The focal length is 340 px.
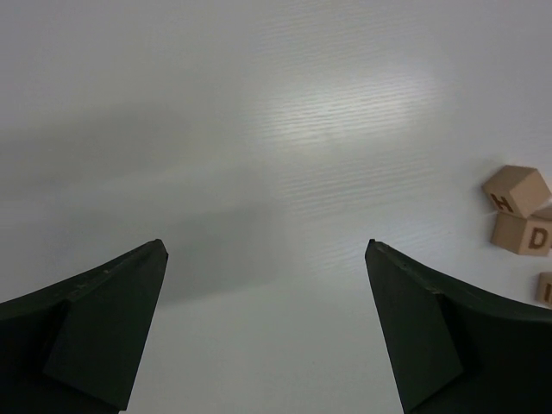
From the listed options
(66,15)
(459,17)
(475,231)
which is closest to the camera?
(66,15)

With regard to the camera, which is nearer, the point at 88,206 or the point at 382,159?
the point at 88,206

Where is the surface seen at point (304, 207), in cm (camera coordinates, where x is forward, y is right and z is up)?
(26.4, 1.9, 0.0)

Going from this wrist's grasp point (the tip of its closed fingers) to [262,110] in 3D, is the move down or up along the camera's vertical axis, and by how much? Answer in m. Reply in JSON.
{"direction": "up", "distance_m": 0.088}

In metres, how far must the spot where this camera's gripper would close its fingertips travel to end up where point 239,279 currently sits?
0.128

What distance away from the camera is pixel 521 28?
0.861ft

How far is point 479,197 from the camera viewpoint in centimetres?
28.8

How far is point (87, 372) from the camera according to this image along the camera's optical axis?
0.298 feet

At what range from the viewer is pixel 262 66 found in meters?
0.238

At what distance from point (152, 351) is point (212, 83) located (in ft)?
0.698

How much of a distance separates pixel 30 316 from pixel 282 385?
267mm

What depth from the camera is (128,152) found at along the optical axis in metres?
0.236

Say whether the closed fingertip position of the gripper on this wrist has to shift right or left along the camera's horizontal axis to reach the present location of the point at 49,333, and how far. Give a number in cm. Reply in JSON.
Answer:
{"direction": "left", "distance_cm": 4.6}

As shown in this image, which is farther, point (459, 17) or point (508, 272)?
point (508, 272)

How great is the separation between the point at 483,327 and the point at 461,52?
261 mm

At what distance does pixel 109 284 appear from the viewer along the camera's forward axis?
102 millimetres

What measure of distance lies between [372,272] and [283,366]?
189 mm

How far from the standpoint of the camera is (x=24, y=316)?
0.230 ft

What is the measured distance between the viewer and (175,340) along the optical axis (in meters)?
0.271

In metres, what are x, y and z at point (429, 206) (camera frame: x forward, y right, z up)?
(0.282, 0.126, 0.001)

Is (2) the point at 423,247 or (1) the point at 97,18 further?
(2) the point at 423,247

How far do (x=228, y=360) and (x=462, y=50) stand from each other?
1.023 ft

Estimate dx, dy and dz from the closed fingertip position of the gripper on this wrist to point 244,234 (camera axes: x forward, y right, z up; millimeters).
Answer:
(112, -20, -2)

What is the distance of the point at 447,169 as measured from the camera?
0.911 feet

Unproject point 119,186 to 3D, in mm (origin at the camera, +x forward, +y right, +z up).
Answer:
(240, -114, 15)

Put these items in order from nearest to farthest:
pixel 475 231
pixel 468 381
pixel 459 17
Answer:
pixel 468 381 < pixel 459 17 < pixel 475 231

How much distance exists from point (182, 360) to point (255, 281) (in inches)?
3.55
